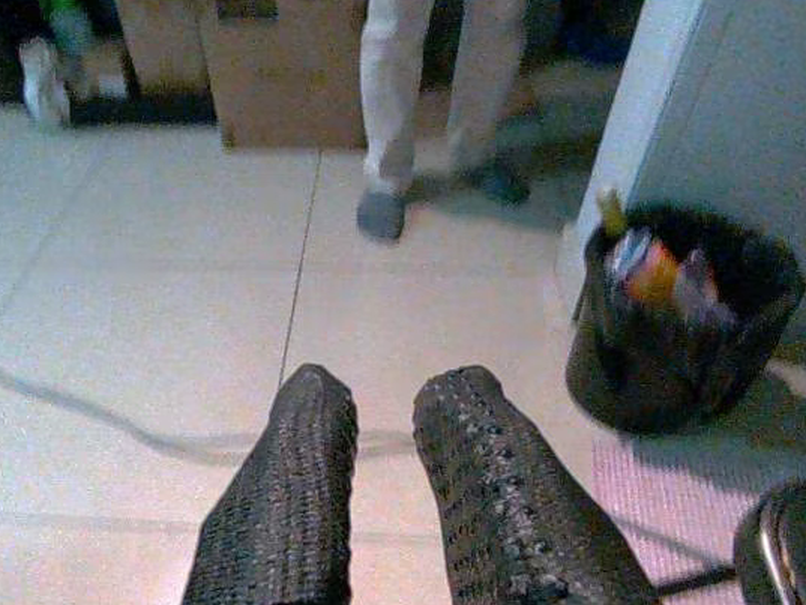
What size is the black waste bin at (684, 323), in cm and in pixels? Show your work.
Actual size ≈ 34.0 cm
Edges: (663, 432), (706, 210)
Size in pixels = √((706 - 663)² + (432 - 210)²) = 226 px
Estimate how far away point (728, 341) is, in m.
0.776
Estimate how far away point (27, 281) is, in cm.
115.1
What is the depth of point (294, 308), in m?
1.084
